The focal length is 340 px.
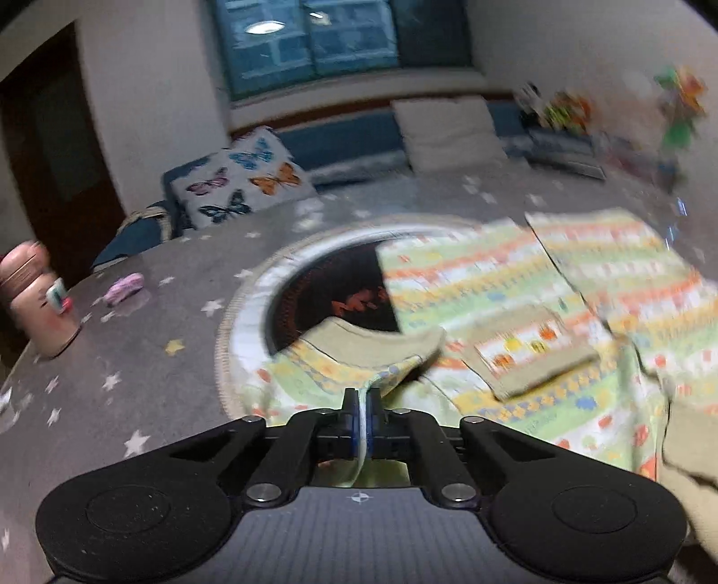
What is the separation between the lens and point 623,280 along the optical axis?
231 mm

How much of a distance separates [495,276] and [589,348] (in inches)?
4.61

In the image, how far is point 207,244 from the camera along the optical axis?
46.3 centimetres

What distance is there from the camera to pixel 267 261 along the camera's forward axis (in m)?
0.372

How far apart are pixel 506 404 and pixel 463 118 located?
6.269 feet

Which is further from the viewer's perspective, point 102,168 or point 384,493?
point 102,168

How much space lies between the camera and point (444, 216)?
0.392m

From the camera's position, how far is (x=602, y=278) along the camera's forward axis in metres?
0.239

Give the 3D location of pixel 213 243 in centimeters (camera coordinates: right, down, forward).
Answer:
(-22.3, -10.9, 46.2)

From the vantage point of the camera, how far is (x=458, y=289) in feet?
0.891

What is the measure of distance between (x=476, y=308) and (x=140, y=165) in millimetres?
2103

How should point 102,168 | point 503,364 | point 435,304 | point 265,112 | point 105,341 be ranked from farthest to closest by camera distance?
point 265,112
point 102,168
point 105,341
point 435,304
point 503,364

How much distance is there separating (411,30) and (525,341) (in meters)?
2.959

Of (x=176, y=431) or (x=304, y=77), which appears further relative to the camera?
(x=304, y=77)

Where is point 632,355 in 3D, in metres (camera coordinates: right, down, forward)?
(0.168, 0.025, 0.155)

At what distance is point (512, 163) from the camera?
1.878 ft

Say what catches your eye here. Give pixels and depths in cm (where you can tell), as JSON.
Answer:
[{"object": "grey star-print table cover", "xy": [135, 360], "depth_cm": 26.5}, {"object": "pink bottle", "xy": [36, 306]}]

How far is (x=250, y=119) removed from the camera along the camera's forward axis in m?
2.007
